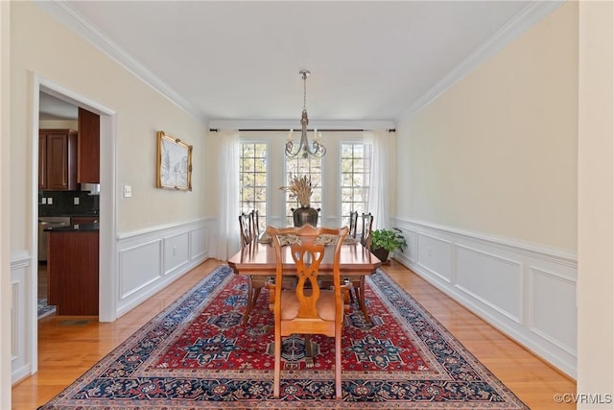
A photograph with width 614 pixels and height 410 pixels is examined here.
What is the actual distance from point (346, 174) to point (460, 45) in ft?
10.9

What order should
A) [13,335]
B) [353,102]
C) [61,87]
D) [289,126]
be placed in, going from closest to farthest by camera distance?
[13,335], [61,87], [353,102], [289,126]

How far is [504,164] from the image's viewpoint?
110 inches

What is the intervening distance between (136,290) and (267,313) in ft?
4.99

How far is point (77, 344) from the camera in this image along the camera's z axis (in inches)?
100.0

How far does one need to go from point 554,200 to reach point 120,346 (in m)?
3.50

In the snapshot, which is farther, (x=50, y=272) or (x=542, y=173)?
(x=50, y=272)

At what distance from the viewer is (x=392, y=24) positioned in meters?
2.58

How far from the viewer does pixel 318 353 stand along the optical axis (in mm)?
2373

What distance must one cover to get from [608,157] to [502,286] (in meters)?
2.47

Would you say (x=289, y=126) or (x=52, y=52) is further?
(x=289, y=126)

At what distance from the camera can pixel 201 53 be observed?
3129 mm

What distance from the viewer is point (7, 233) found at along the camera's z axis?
1.02 m

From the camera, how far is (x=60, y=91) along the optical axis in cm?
241

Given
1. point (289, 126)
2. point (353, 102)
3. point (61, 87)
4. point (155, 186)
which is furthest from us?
point (289, 126)

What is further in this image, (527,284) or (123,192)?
(123,192)

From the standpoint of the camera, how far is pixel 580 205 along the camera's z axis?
2.64ft

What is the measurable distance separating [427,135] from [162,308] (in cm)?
411

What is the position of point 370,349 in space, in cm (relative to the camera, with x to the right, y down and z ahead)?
(50, 114, 244)

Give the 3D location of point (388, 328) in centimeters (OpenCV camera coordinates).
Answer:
(74, 113, 283)

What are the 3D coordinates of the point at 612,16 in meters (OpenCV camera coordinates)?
(0.71, -0.43, 0.72)

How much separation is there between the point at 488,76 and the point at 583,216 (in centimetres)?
275

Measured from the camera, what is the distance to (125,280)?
10.6 feet
